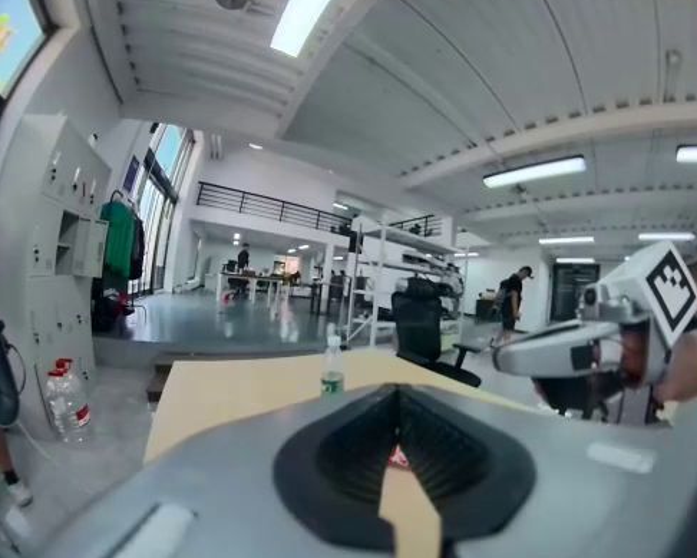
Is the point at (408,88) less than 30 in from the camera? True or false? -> false
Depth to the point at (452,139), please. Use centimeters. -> 198.2 cm
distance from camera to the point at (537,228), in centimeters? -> 373.9 cm
